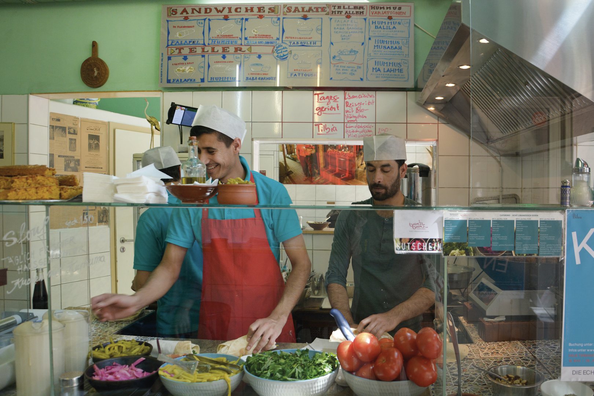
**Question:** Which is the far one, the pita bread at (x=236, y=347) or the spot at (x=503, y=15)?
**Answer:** spot at (x=503, y=15)

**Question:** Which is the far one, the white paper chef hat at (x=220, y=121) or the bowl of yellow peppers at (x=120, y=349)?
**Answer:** white paper chef hat

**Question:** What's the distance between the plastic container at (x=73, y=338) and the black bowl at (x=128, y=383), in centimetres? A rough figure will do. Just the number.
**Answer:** 22

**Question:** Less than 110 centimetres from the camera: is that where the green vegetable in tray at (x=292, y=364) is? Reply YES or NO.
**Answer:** NO

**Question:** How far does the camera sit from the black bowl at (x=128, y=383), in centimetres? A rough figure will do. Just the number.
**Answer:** 150

